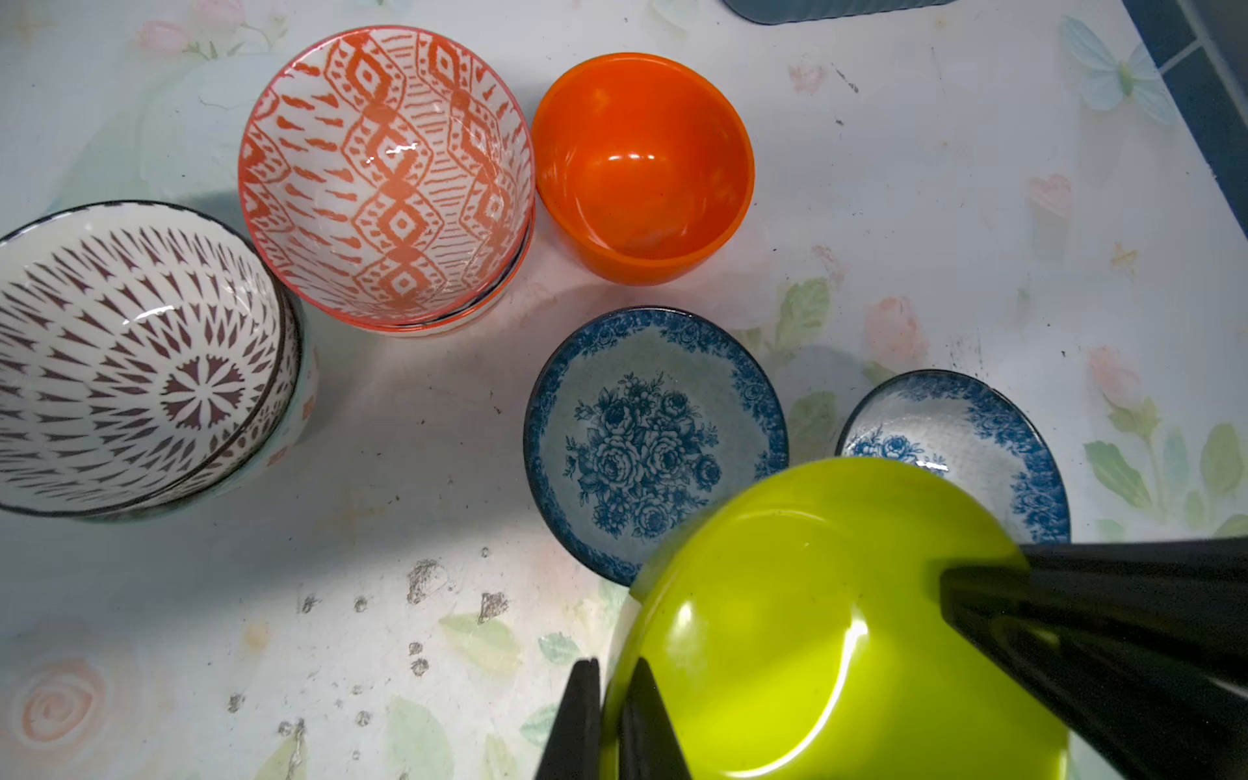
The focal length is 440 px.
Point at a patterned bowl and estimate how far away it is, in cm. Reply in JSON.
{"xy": [387, 147], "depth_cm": 21.0}
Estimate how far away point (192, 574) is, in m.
0.20
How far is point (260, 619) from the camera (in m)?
0.20
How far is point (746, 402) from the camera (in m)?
0.21
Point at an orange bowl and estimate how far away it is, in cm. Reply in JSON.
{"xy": [643, 153], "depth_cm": 24.9}
